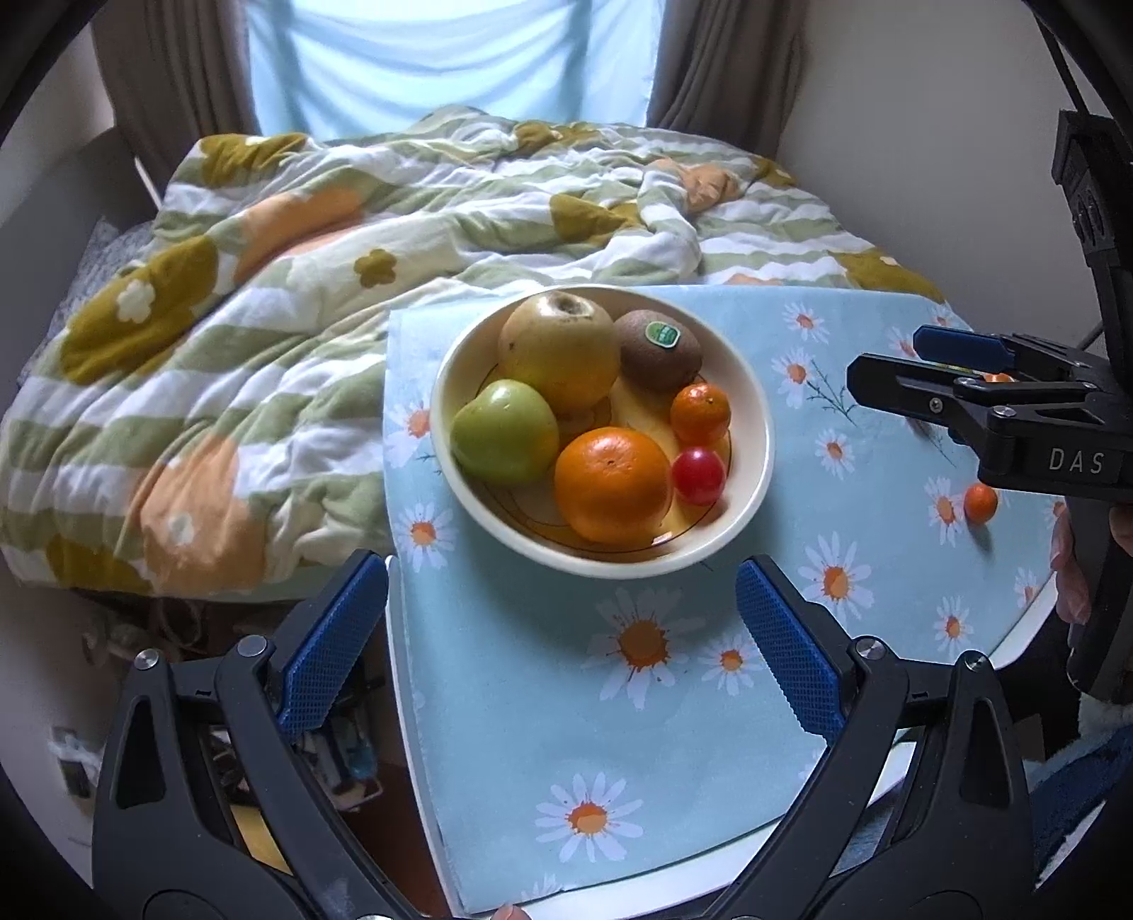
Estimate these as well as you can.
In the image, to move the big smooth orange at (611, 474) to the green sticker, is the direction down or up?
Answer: up
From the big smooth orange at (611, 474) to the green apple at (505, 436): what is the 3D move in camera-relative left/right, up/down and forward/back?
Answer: left by 4.9cm, then up by 1.7cm, then forward by 1.0cm
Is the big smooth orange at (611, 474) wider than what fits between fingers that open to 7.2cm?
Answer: no
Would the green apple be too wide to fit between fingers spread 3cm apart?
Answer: yes
